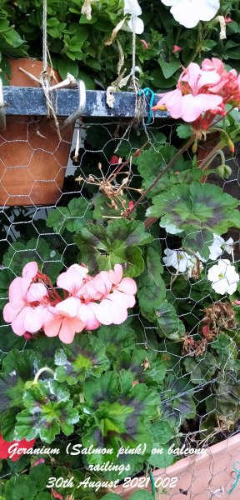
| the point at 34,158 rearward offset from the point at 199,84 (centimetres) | 11.9 |
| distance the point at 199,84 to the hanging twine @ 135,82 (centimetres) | 14.8 |
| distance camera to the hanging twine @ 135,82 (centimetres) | 90.1 |
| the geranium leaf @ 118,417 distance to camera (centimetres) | 79.9 |
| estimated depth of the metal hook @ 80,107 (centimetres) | 81.9 |
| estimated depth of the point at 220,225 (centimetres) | 83.8 |
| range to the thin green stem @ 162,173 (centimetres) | 86.5 |
